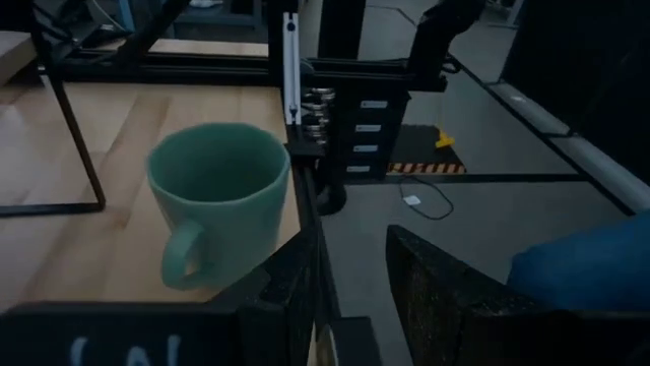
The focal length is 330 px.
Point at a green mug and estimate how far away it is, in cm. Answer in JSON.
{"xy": [217, 168], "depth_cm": 25.0}
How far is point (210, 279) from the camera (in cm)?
22.6
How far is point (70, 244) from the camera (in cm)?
26.5
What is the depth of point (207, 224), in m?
0.198
